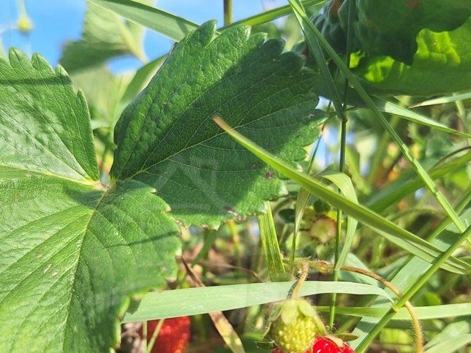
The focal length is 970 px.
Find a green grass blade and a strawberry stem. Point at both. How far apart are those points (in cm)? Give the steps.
Green grass blade: at (233, 297), depth ≈ 23.0 cm
Strawberry stem: at (407, 305), depth ≈ 23.5 cm
Difference in the image plane ≈ 4.2 cm
Depth difference = 23.5 − 23.0 = 0.5 cm
Distance = √(difference in the image plane² + depth difference²) = √(4.2² + 0.5²) = 4.2 cm
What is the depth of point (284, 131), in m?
0.236
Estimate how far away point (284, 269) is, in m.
0.242
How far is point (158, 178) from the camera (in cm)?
24.7
